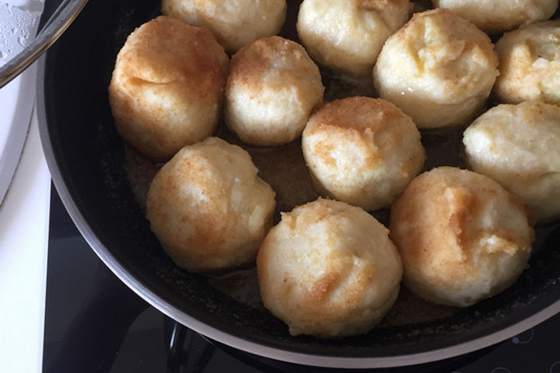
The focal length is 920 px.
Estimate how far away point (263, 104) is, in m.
0.436
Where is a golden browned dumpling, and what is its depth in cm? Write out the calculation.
Pixel: (459, 236)
Edge pixels: (402, 194), (517, 277)
Size in the image = sqrt((517 - 402)^2 + (277 - 194)^2) = 142 px
True size: about 6.2 cm
Distance = focal length * true size / size in the image = 920 * 6.2 / 142 = 40.2 cm
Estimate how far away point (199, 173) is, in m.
0.414
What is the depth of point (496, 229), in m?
0.402
